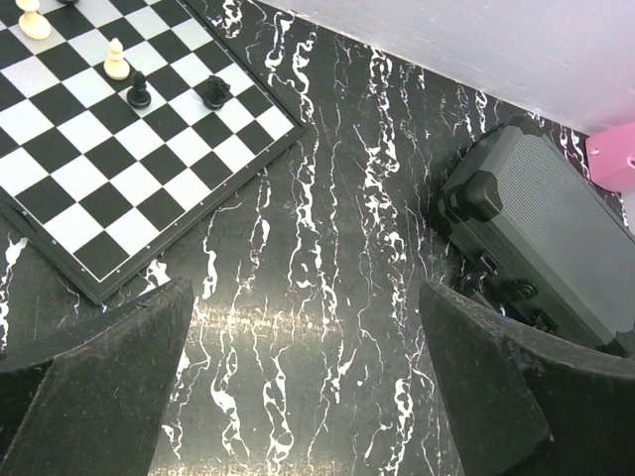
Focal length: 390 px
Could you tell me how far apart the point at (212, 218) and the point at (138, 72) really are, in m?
0.163m
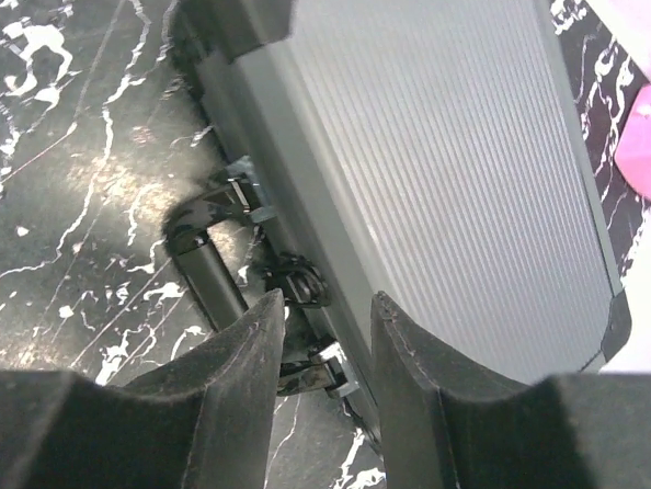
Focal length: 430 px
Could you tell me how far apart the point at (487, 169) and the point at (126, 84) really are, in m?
0.212m
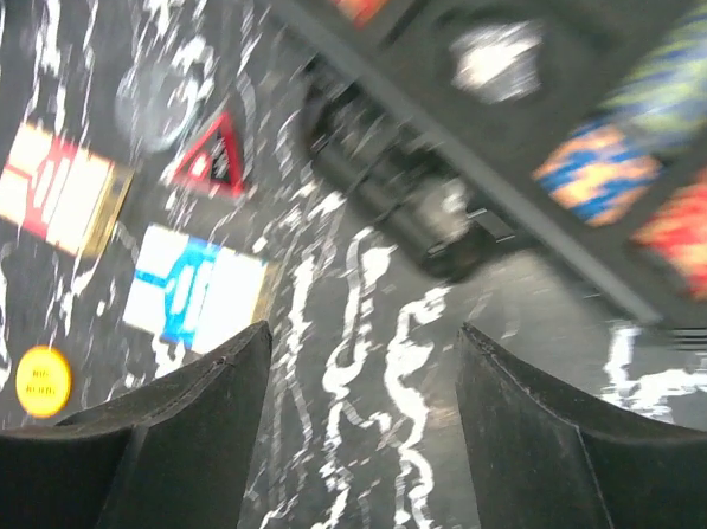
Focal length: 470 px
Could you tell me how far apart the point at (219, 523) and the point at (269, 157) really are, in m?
0.249m
